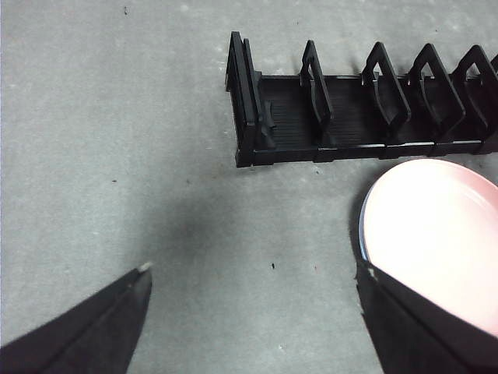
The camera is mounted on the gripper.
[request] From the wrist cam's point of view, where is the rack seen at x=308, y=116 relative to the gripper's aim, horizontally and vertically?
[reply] 6.3 centimeters to the right, 0.2 centimeters up
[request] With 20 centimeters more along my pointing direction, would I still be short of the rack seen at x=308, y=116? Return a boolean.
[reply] true
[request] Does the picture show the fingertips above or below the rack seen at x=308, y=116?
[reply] below
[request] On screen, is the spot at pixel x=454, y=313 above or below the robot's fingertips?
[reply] below
